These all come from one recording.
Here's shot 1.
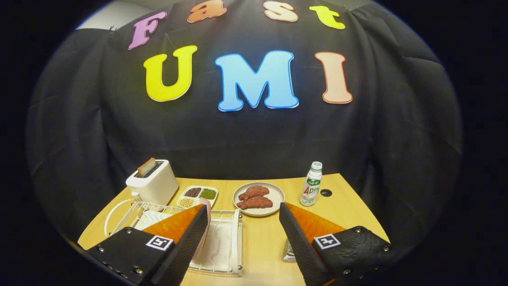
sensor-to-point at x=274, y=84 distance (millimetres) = 594
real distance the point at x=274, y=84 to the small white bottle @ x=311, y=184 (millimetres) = 471
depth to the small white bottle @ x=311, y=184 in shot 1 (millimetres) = 459
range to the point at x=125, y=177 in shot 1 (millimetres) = 740
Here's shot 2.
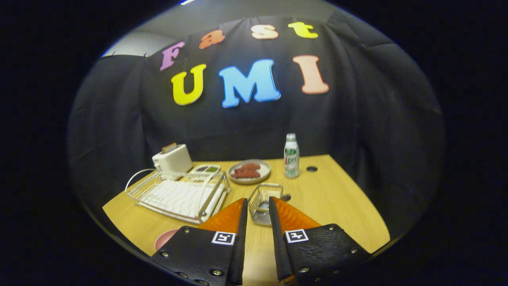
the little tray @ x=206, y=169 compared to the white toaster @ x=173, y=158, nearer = white toaster
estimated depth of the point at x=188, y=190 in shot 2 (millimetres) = 473
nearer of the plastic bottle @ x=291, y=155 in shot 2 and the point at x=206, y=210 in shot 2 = point at x=206, y=210 in shot 2
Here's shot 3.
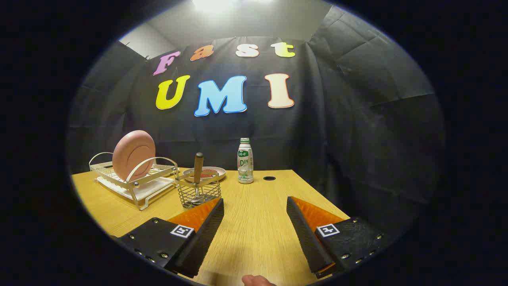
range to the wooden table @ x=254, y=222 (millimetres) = 223
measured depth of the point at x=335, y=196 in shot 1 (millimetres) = 537
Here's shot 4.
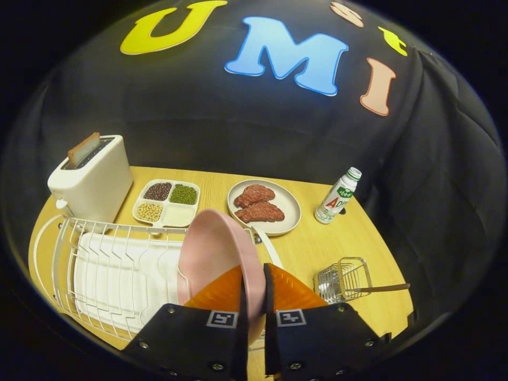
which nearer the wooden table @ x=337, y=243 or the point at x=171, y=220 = point at x=171, y=220
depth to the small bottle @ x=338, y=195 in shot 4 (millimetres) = 415
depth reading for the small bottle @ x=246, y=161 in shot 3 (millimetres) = 482
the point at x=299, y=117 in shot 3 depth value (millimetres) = 737
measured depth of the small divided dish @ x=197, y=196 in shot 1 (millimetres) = 560
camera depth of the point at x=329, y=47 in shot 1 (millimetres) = 517
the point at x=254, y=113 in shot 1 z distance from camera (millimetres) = 641
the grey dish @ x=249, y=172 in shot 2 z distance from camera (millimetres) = 597
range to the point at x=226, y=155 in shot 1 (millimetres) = 704
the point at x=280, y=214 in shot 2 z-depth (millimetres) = 101
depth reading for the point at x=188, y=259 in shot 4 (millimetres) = 229
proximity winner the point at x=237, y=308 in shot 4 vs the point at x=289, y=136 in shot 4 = point at x=237, y=308 in shot 4
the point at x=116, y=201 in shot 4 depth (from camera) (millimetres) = 322
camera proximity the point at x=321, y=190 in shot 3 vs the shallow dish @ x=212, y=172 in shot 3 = shallow dish @ x=212, y=172 in shot 3
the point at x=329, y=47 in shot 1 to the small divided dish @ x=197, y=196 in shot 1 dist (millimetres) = 1006
